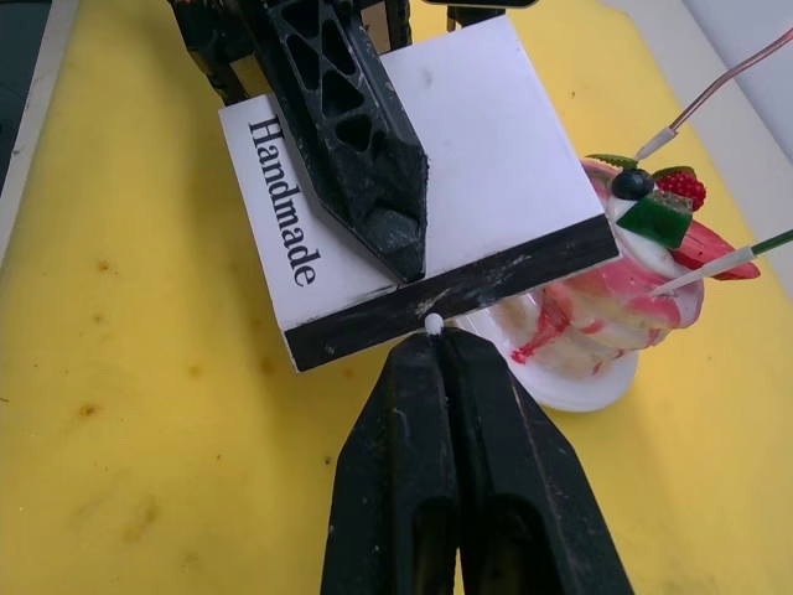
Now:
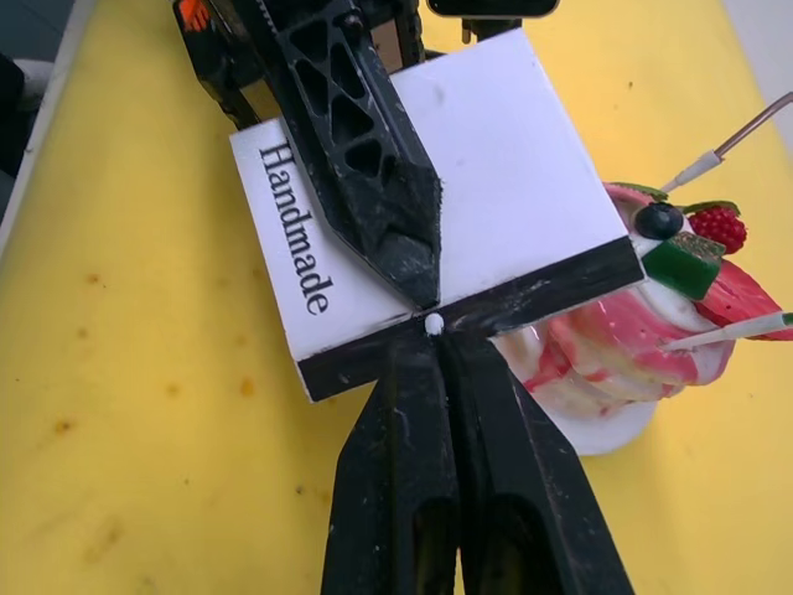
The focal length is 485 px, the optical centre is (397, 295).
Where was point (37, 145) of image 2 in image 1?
[32, 143]
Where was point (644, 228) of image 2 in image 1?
[621, 191]
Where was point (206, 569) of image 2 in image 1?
[247, 542]
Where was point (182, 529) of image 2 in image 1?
[219, 505]
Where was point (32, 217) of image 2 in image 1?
[35, 208]
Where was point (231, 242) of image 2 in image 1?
[236, 229]
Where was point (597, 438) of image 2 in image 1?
[592, 395]
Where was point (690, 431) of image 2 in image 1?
[667, 390]
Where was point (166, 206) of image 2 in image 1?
[169, 196]
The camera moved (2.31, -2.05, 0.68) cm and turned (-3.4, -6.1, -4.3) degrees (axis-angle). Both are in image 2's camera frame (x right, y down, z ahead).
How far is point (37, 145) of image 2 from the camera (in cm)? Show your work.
Same point in image 1: (32, 143)
Lens distortion: small
With the camera's turn undone = (32, 143) rotated by (3.4, 6.1, 4.3) degrees = (113, 99)
Disparity in x = 113 - 37 = 76 px
Pixels from centre = 113 - 397 = -284 px
Depth = (focal length * move right - pixels from centre * move ahead) / disparity = (485 * 2.31 - (-284) * 0.68) / 76 = (1120.35 - (-193.12)) / 76 = 1313.47 / 76 = 17.3 cm
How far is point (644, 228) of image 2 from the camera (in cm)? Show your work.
Same point in image 1: (621, 191)
Lens distortion: small
With the camera's turn undone = (621, 191) rotated by (3.4, 6.1, 4.3) degrees = (700, 174)
Disparity in x = 700 - 644 = 56 px
Pixels from centre = 700 - 397 = 303 px
Depth = (focal length * move right - pixels from centre * move ahead) / disparity = (485 * 2.31 - 303 * 0.68) / 56 = (1120.35 - 206.04) / 56 = 914.31 / 56 = 16.3 cm
